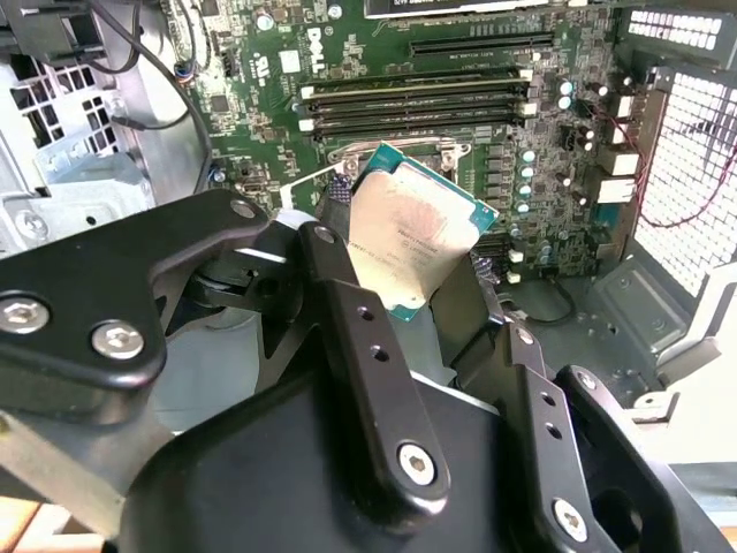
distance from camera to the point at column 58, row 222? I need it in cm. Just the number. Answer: 27.2
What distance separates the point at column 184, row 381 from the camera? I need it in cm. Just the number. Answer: 31.7
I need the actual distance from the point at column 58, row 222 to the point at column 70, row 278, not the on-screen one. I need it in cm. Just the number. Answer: 25.1
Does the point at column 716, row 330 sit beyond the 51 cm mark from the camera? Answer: no
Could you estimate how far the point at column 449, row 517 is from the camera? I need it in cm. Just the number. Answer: 6.5
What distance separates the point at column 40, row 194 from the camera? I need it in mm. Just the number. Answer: 265
